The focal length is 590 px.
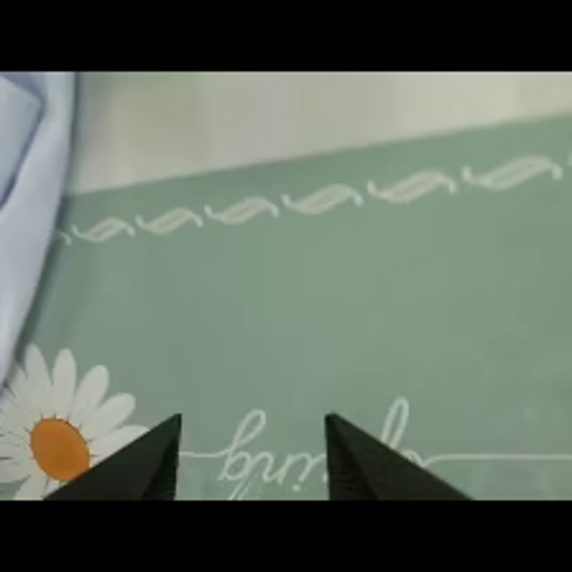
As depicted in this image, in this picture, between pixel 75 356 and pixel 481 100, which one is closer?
pixel 481 100

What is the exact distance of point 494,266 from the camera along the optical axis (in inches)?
8.89

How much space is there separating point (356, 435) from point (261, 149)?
13.1cm

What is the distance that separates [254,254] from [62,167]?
0.10 meters

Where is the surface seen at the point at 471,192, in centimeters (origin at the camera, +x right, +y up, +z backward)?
(8.4, 4.7, -22.2)

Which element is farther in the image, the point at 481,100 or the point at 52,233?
the point at 52,233

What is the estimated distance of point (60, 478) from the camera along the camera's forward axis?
334mm

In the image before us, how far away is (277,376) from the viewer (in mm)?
268

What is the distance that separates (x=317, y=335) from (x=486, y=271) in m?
0.07

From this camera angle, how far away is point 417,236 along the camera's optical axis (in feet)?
0.76

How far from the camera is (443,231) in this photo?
22.9 centimetres

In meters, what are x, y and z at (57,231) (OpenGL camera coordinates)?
(-0.095, 0.043, -0.293)

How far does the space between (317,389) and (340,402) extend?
0.46 inches

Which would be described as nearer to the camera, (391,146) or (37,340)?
(391,146)

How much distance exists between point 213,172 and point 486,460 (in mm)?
170

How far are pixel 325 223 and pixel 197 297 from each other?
0.228ft

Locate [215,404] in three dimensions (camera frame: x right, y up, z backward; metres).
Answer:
(-0.016, -0.042, -0.283)

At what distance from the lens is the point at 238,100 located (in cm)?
24.6

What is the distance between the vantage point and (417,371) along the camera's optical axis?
24.6 centimetres

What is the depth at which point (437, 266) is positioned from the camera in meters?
0.23

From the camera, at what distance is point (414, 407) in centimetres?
25.0
